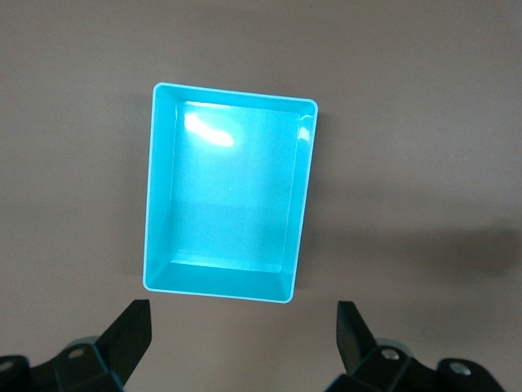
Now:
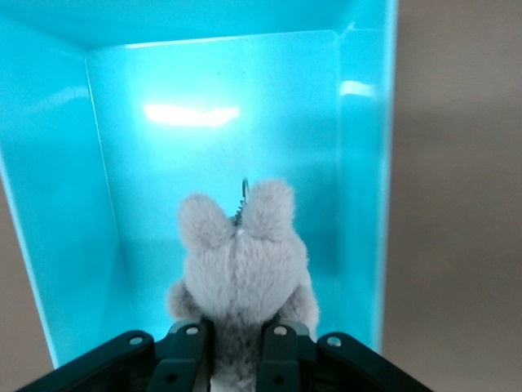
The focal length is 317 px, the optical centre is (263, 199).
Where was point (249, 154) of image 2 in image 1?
[249, 164]
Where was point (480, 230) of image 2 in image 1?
[358, 219]
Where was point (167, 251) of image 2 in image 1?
[196, 209]
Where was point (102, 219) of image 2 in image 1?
[168, 185]
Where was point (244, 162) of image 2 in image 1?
[246, 167]
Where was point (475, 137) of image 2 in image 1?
[357, 173]
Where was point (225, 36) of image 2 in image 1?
[247, 107]
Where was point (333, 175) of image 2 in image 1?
[290, 181]
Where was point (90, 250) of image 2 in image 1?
[162, 199]
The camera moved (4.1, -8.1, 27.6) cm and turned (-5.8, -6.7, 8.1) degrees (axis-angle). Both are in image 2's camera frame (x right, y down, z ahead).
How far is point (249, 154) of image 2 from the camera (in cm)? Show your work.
Same point in image 1: (249, 164)
Lens distortion: small
Corrected for the turn = (249, 164) rotated by (5.8, 6.7, -8.1) degrees = (279, 131)
Disparity in x = 279 - 249 = 30 px
Pixels from centre = 279 - 263 = 16 px
Depth = (focal length * move right - pixels from centre * move ahead) / disparity = (317 * 4.1 - 16 * 27.6) / 30 = (1299.7 - 441.6) / 30 = 858.1 / 30 = 28.6 cm
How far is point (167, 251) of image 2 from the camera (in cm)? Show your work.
Same point in image 1: (196, 209)
Lens distortion: small
Corrected for the turn = (196, 209) rotated by (5.8, 6.7, -8.1) degrees = (234, 184)
Disparity in x = 234 - 167 = 67 px
Pixels from centre = 234 - 263 = -29 px
Depth = (focal length * move right - pixels from centre * move ahead) / disparity = (317 * 4.1 - (-29) * 27.6) / 67 = (1299.7 - (-800.4)) / 67 = 2100.1 / 67 = 31.3 cm
